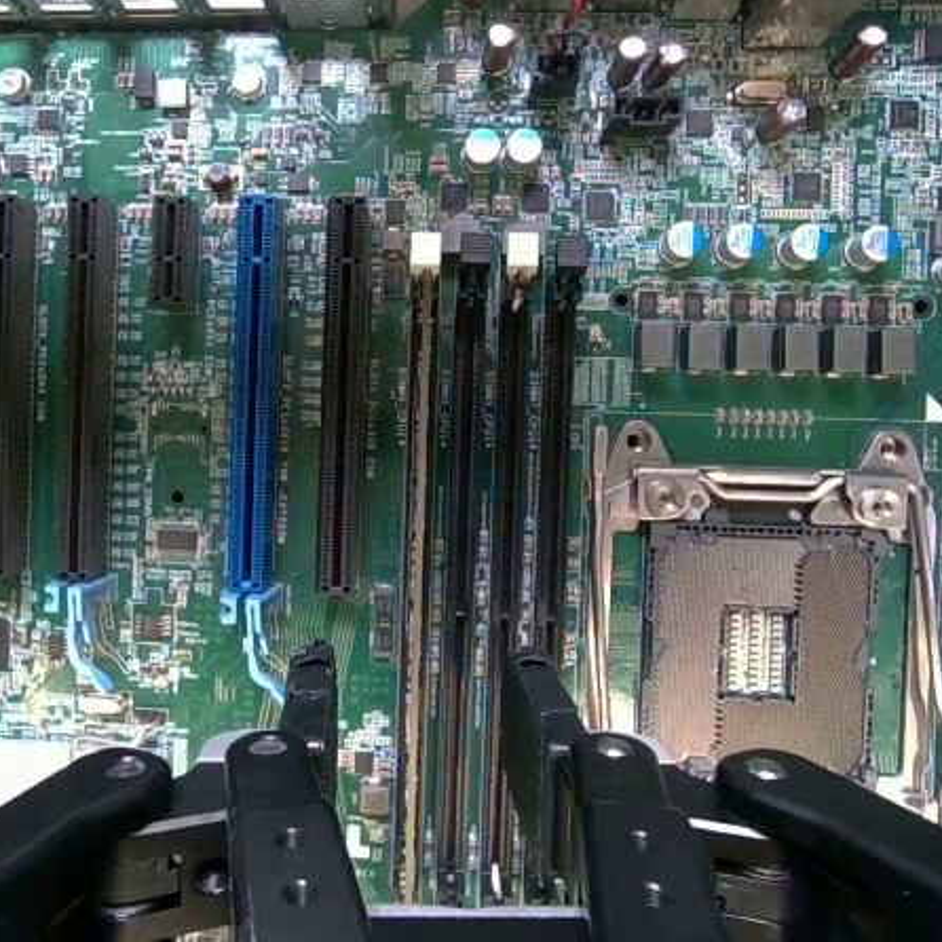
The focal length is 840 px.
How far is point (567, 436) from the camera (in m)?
0.189
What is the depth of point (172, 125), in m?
0.199
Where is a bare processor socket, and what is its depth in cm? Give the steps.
Location: (767, 628)
Endpoints: (587, 610), (938, 619)
Size in the image = sqrt((938 - 587)^2 + (619 - 610)^2) = 351 px
Actual size: about 7.7 cm
Depth = focal length * actual size / size in the image = 840 * 7.7 / 351 = 18.4 cm
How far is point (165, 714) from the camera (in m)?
0.200
